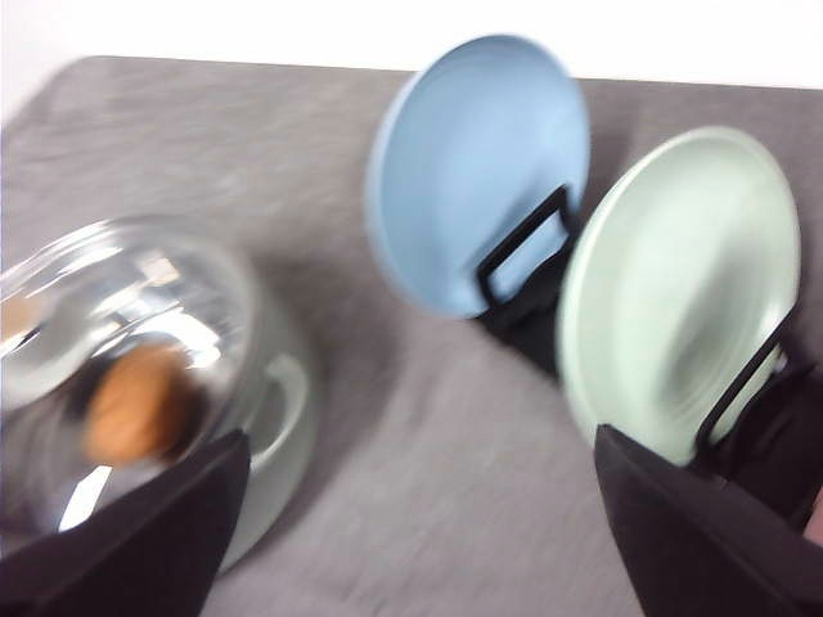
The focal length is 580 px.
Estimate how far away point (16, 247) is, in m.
0.667
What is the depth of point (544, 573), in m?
0.376
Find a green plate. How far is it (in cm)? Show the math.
Location: (684, 273)
Edges: (581, 427), (765, 150)
Size in the image = sqrt((765 - 581)**2 + (427 - 150)**2) = 333 px
Actual size ~ 20.1 cm
Depth = focal length * actual size / size in the image = 580 * 20.1 / 333 = 35.0 cm
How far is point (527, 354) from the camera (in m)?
0.438
